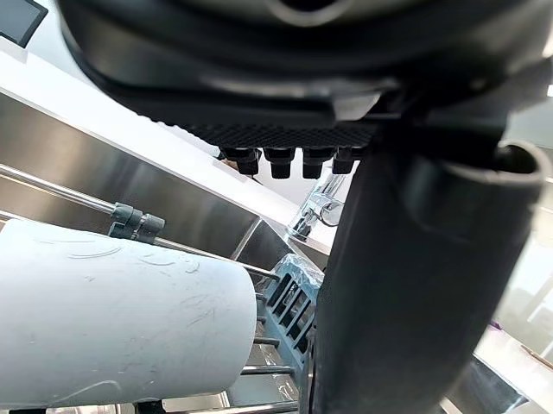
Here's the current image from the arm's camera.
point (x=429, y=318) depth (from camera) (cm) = 5
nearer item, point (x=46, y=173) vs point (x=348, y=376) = point (x=348, y=376)
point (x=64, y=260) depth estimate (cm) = 10
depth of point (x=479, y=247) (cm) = 5
